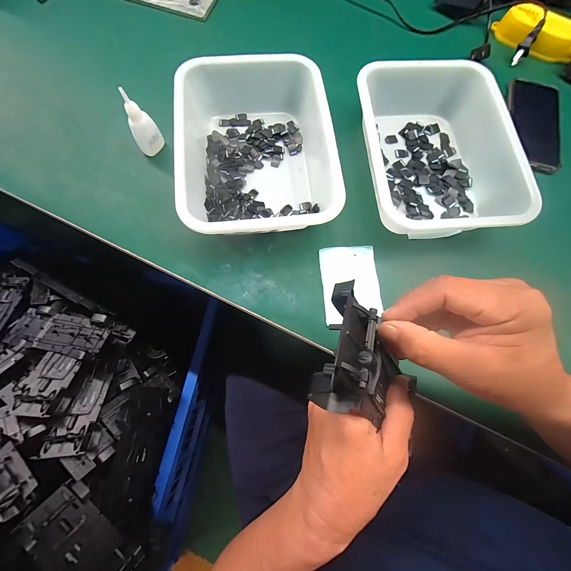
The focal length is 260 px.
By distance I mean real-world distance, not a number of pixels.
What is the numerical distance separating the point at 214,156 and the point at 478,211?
36.7 cm

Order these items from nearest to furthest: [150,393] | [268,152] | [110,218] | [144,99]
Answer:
[110,218]
[268,152]
[144,99]
[150,393]

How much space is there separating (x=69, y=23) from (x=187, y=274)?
0.50 metres

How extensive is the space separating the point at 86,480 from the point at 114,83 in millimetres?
631

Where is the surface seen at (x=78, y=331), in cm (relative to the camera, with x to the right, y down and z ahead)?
(-38.4, 8.6, 47.8)

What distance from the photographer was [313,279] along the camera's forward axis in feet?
1.05

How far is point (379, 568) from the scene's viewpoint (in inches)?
7.88

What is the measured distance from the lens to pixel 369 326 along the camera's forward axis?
0.16m

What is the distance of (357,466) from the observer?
0.17 meters

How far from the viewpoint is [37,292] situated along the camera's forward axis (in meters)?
0.52

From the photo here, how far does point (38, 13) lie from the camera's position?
0.43m

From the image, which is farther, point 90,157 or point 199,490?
point 199,490

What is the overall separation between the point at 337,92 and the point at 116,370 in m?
0.62

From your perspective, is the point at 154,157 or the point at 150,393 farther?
the point at 150,393

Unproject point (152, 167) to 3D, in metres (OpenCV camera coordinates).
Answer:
(-0.187, -0.166, 0.362)

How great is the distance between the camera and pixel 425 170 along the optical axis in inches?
14.48

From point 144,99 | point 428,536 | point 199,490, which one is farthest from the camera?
point 199,490

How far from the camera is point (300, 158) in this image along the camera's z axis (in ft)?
1.21

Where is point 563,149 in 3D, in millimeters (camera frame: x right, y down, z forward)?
(413, -202, 383)

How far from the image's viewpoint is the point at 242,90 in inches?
14.34

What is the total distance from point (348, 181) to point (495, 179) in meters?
0.18

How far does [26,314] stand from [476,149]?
2.699 ft

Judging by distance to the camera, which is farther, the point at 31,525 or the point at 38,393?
the point at 38,393
